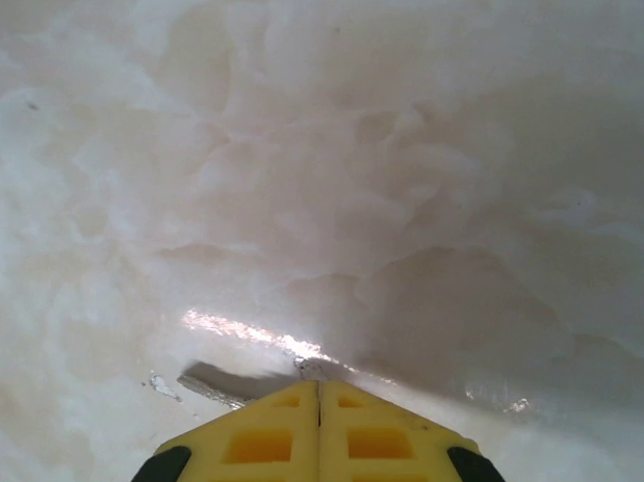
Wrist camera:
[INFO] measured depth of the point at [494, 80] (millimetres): 88
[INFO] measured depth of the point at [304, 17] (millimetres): 96
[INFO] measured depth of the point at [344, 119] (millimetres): 98
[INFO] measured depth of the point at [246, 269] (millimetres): 112
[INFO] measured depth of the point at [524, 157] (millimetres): 89
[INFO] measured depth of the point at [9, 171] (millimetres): 128
